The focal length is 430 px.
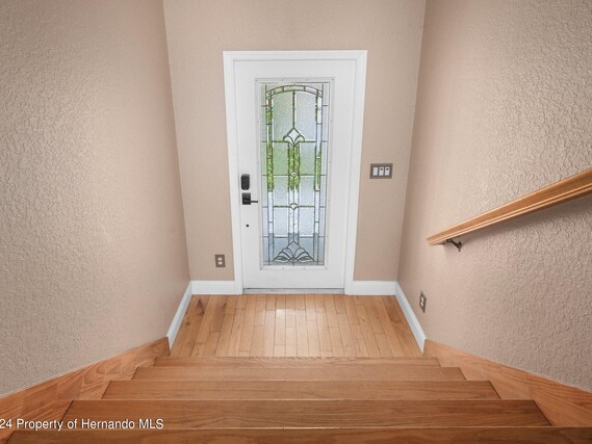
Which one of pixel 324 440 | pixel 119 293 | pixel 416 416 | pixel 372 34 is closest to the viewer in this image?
pixel 324 440

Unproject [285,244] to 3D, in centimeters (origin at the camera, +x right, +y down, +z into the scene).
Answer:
(-9, 20, 379)

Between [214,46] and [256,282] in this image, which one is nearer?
[214,46]

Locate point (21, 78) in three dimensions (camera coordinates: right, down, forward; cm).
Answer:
(-88, -46, 141)

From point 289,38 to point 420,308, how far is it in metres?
2.20

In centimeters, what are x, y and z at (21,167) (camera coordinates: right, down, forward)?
(-88, -17, 140)

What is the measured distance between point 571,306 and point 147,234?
2.23 metres

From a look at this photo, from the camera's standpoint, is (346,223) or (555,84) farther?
(346,223)

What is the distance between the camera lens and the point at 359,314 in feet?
12.1

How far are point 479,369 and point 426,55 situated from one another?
2109mm

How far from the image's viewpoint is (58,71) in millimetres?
1645

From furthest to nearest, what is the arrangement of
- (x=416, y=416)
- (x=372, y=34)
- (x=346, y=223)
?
(x=346, y=223), (x=372, y=34), (x=416, y=416)

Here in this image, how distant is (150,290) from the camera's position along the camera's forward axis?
8.98ft

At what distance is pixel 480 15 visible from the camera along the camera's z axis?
215cm

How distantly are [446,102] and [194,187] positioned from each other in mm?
2038

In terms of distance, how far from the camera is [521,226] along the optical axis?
172 centimetres

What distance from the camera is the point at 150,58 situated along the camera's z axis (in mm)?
2749

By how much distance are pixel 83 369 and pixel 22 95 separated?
3.67ft

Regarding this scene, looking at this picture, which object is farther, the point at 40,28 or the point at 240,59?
the point at 240,59

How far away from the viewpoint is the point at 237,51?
314cm

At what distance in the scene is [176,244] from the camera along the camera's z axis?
340 cm

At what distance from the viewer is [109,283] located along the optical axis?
82.9 inches

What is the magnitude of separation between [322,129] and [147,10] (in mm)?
1432
